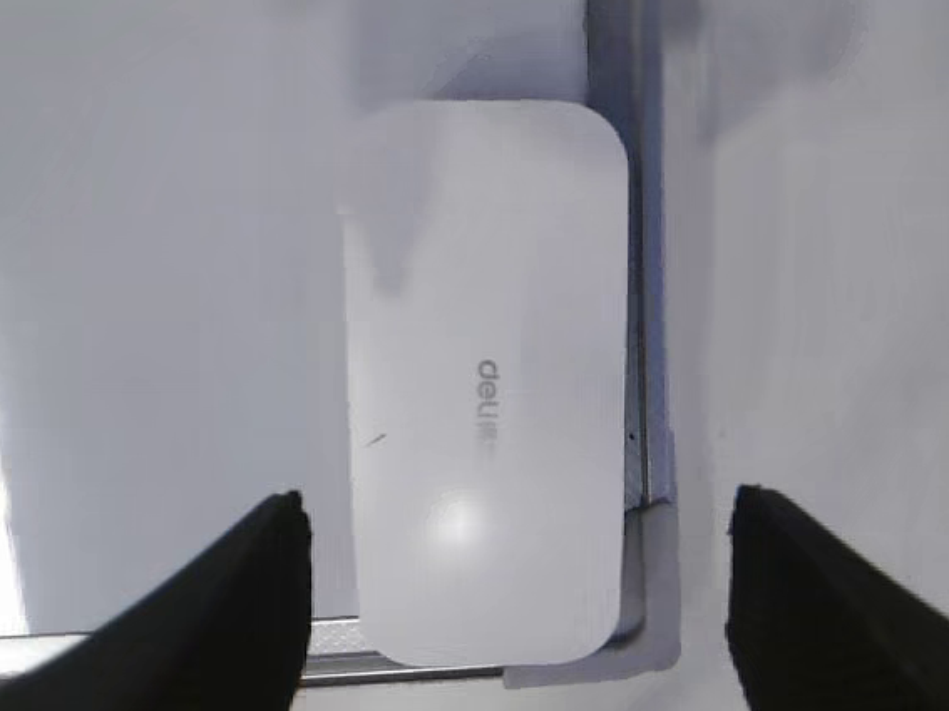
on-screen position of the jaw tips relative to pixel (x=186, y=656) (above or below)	above
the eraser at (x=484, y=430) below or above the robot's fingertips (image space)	above
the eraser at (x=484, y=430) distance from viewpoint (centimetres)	18
